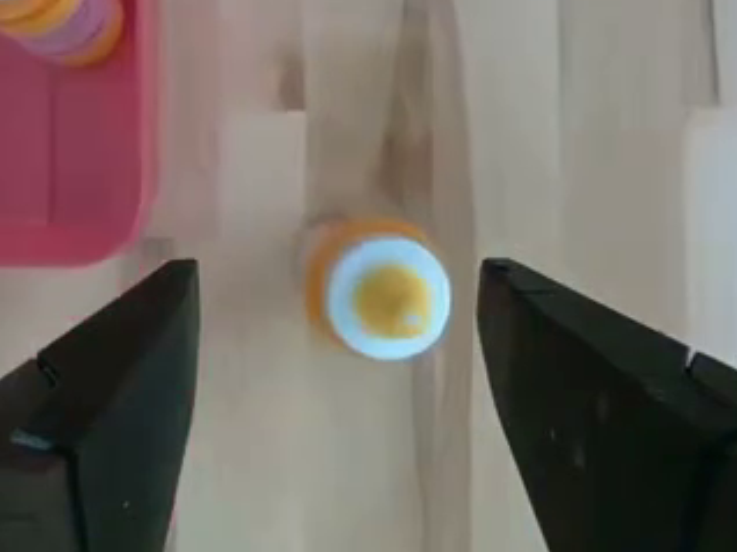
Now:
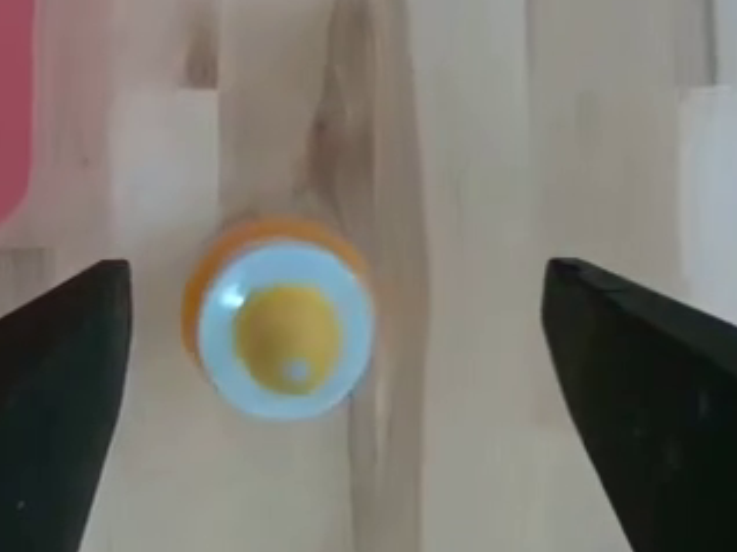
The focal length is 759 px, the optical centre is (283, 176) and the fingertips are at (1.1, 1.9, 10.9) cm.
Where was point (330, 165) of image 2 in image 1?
[397, 174]
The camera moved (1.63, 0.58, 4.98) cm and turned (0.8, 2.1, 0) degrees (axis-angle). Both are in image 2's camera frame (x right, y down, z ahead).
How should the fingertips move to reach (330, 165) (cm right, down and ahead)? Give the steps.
Same point in image 1: (397, 174)
Lens distortion: small
Without the rotation = (397, 174) rotated by (-0.8, -2.1, 0) degrees = (369, 185)
Parallax in x = 369 - 330 = 39 px
Pixels from centre = 369 - 283 = 86 px
Depth = (focal length · move right - pixels from centre · move ahead) / parallax = (759 · 1.63 - 86 · 4.98) / 39 = (1237.17 - 428.28) / 39 = 808.89 / 39 = 20.7 cm
Right of the camera = (x - centre x) · depth / focal length = (330 - 283) · 20.7 / 759 = 1.3 cm
Down from the camera = (y - centre y) · depth / focal length = (165 - 176) · 20.7 / 759 = -0.3 cm
Offset = (right, down, depth) - fingertips = (1.3, -0.3, 20.7) - (1.1, 1.9, 10.9) = (0.2, -2.2, 9.8) cm
Between the fingers? no
